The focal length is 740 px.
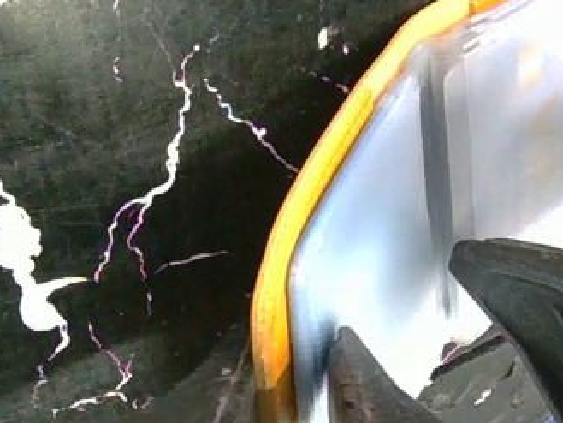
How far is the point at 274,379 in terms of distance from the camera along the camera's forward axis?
0.439 feet

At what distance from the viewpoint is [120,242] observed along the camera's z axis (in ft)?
0.475

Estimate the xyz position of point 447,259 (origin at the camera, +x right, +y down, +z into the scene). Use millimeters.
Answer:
(42, 12, 184)

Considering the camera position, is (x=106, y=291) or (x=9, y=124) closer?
(x=9, y=124)

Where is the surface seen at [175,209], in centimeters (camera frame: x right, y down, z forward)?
(-2.1, 0.0, 14.8)

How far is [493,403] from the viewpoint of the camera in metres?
0.269

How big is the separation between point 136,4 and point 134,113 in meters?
0.019

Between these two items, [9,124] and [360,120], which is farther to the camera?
[360,120]

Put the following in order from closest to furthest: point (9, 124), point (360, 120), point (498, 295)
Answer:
point (9, 124), point (360, 120), point (498, 295)

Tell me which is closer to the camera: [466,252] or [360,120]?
[360,120]

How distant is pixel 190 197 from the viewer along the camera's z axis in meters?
0.149

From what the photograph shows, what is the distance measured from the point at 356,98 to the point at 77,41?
0.054m

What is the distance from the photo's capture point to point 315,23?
147 millimetres

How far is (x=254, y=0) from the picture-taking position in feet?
0.452

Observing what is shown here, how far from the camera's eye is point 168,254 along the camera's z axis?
0.152 meters

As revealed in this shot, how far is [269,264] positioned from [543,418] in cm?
21.3

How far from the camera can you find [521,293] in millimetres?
163

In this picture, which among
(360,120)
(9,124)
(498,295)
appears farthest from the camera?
(498,295)

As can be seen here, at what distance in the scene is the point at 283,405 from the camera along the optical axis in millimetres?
138

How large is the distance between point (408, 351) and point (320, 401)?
0.043m

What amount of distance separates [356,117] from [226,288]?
0.049 meters

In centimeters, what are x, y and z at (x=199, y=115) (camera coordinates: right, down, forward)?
(-1.5, -1.8, 14.2)

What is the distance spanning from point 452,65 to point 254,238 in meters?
0.057
